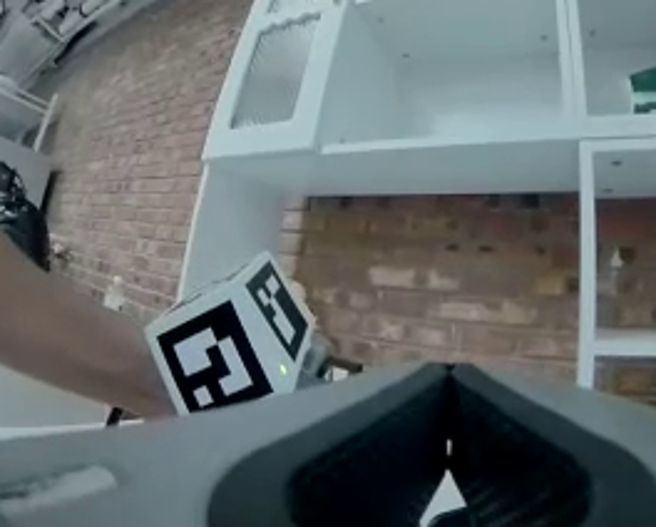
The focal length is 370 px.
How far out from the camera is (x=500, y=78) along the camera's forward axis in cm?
69.3

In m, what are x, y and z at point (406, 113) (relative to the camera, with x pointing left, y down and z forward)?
(-0.173, -0.353, 0.828)

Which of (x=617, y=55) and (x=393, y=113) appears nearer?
(x=617, y=55)

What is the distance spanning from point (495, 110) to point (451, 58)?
0.175 metres

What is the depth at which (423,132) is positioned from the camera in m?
0.796

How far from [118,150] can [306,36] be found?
159.9cm

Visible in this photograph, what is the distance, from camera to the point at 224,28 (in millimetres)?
1560

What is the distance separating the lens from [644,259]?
55.1 centimetres

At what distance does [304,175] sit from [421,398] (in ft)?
2.345

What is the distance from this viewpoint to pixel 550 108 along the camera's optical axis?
0.622 metres

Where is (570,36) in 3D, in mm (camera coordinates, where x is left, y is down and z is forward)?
(-332, -319, 389)

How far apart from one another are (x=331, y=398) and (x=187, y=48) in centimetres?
207.7

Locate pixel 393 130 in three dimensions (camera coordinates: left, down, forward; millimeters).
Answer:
(-142, -303, 820)

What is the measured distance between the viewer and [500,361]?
710 mm

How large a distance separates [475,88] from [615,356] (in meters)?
0.639

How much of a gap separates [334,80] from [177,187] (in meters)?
1.026

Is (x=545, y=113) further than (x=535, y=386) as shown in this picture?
Yes

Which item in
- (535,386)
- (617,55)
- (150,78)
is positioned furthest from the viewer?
(150,78)

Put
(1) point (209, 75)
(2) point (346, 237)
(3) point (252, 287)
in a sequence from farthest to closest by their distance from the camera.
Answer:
1. (1) point (209, 75)
2. (2) point (346, 237)
3. (3) point (252, 287)

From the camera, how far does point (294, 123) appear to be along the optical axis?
65.2 centimetres

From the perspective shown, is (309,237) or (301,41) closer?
(301,41)

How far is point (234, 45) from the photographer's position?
4.815ft

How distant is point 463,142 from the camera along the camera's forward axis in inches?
18.70
